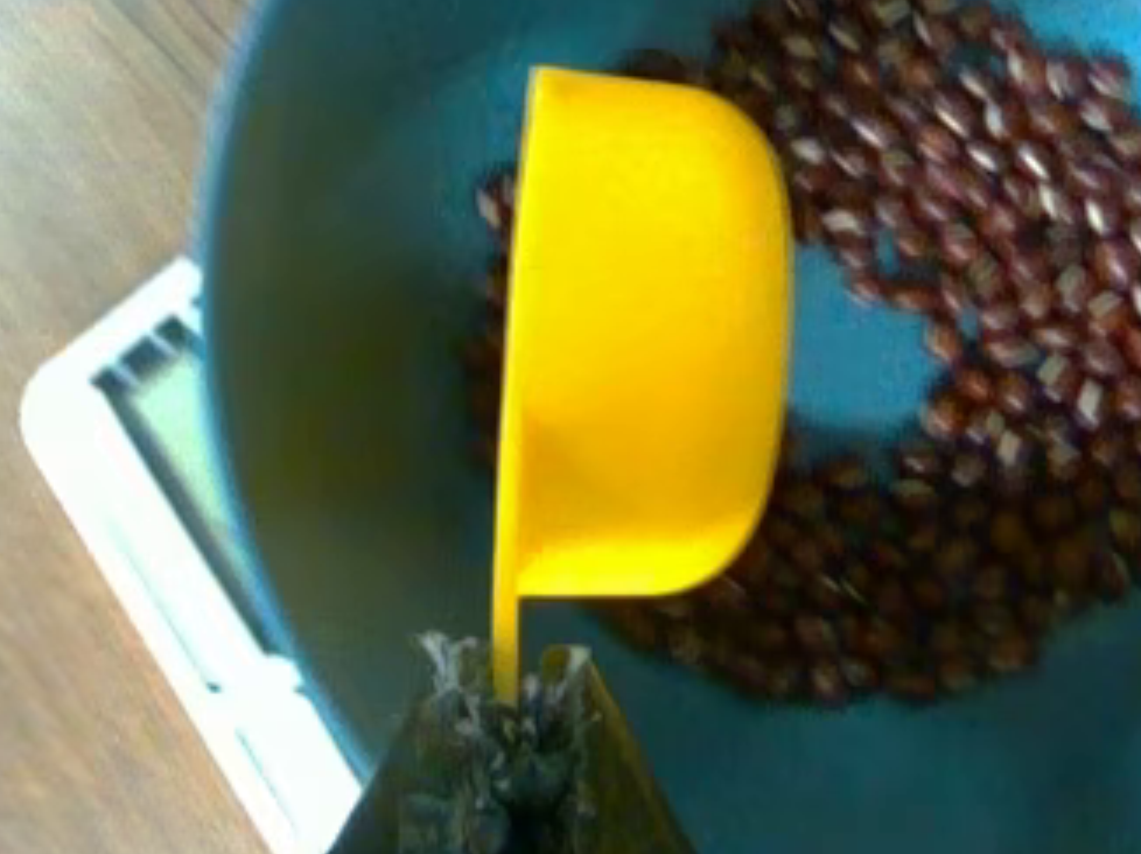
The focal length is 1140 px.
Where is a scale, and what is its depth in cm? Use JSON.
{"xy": [117, 393], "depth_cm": 22.8}
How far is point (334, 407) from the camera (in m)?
0.16
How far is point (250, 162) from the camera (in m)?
0.14
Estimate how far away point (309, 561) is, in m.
0.14
